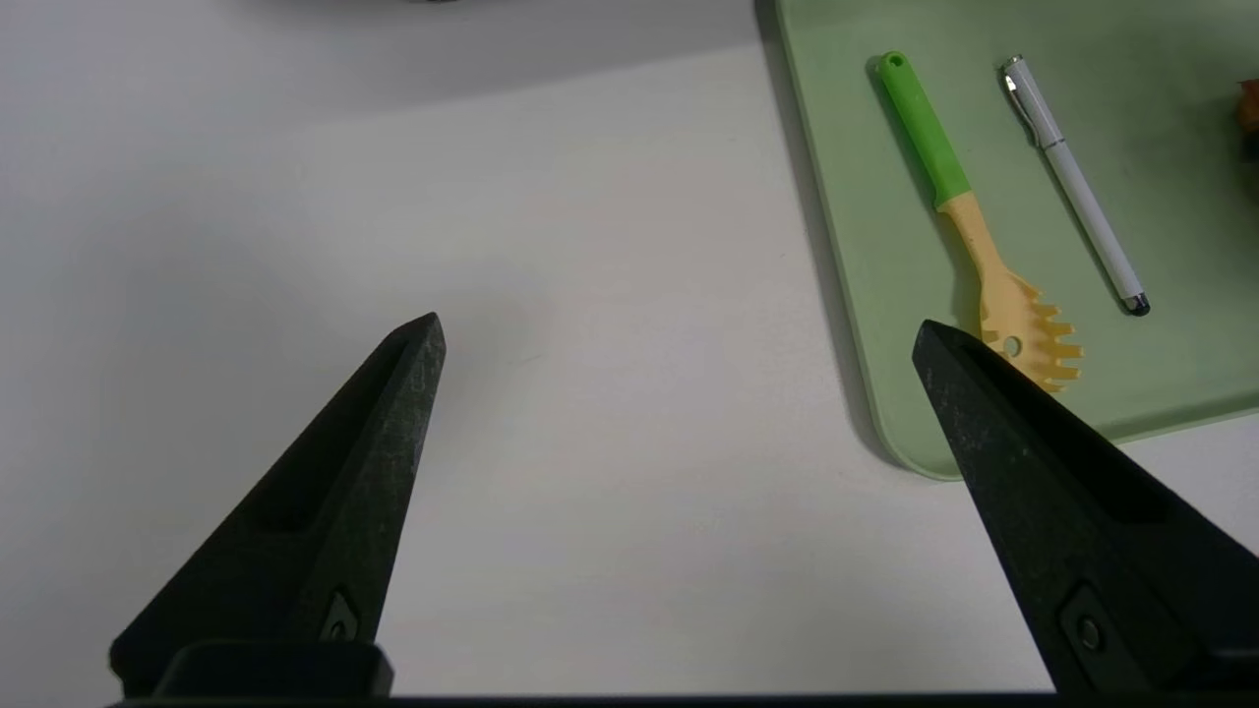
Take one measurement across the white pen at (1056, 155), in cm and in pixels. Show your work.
Physical size: about 13.8 cm
Edge pixels: (1007, 60), (1140, 316)
Size in pixels = sqrt((1140 - 1007)^2 + (316 - 60)^2) = 288 px
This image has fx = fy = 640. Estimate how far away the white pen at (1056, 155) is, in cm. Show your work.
Distance = focal length * physical size / size in pixels = 640 * 13.8 / 288 = 30.7 cm
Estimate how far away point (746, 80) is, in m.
0.31
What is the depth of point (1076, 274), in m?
0.30
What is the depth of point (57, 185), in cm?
28.9
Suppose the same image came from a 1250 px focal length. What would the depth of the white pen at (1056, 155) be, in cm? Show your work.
Distance = focal length * physical size / size in pixels = 1250 * 13.8 / 288 = 59.9 cm
